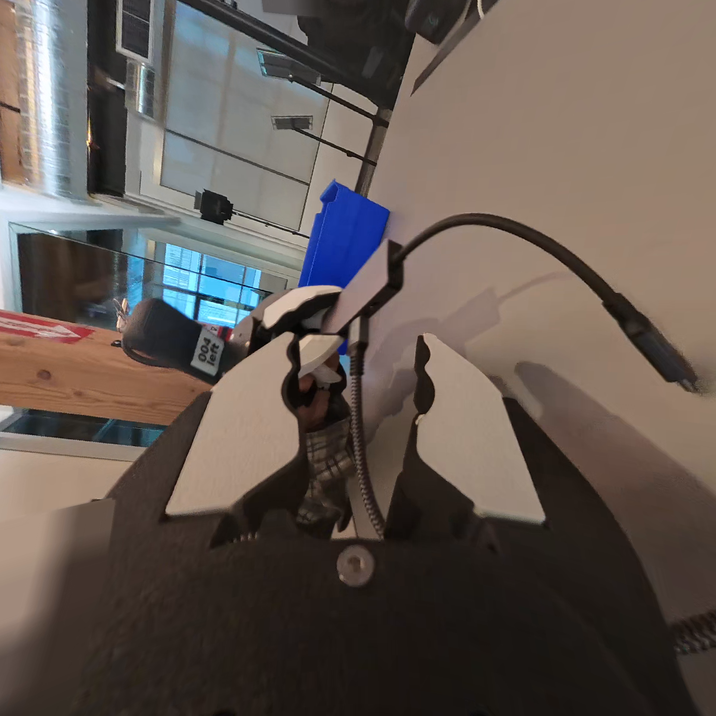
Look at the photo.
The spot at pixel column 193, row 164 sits 4323 millimetres from the camera.
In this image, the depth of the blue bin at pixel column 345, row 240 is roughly 486 millimetres.
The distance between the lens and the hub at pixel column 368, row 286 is 178 millimetres.
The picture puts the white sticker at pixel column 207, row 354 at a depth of 283 millimetres.
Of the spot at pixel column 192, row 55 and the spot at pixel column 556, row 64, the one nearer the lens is the spot at pixel column 556, row 64.
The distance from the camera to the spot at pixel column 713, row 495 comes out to 100 millimetres.
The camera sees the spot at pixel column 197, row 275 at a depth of 4633 millimetres.
